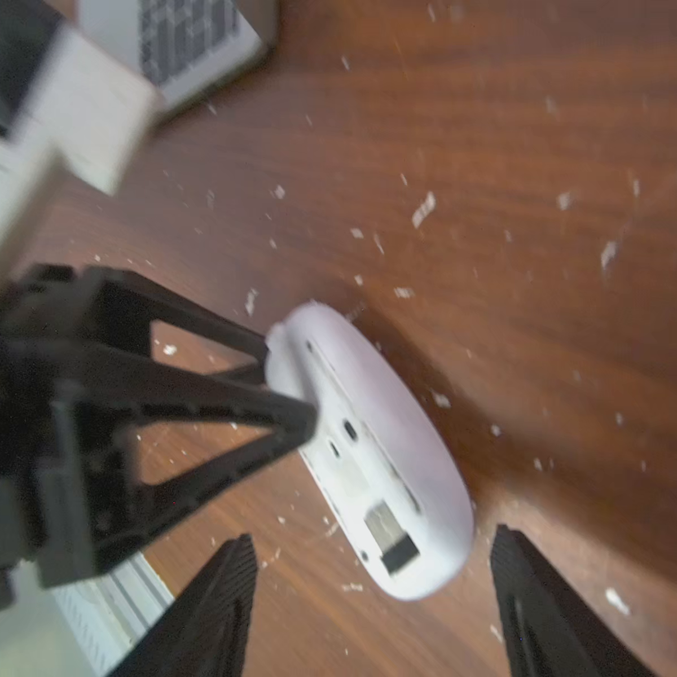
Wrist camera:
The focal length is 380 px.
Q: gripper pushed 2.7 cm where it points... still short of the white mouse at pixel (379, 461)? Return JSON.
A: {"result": true}
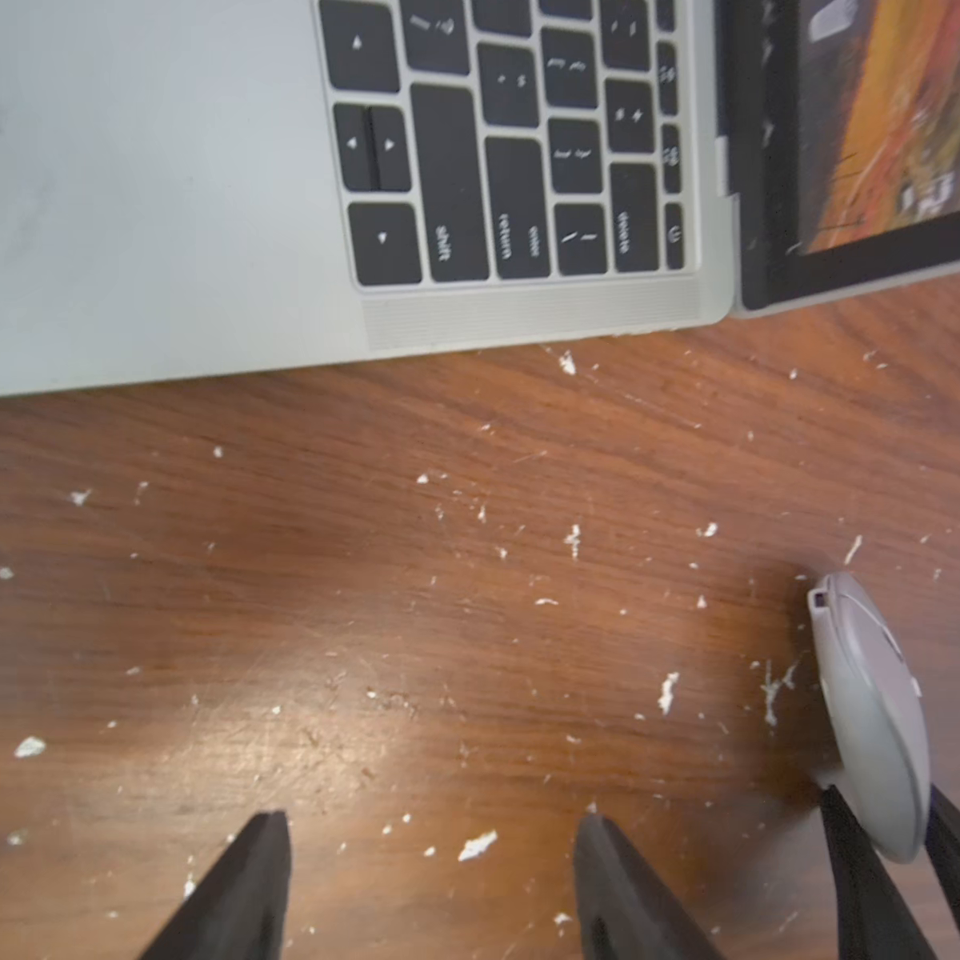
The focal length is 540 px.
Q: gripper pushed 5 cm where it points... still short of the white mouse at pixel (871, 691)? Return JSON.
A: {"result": true}
